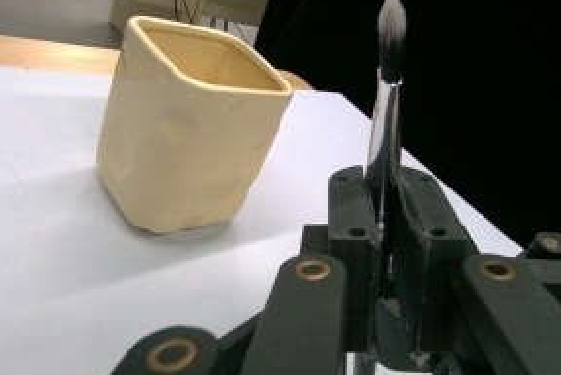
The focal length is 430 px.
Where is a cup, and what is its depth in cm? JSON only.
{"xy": [201, 95], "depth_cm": 21.1}
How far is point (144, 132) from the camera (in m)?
0.227
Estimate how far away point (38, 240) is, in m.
0.226
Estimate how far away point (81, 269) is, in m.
0.224
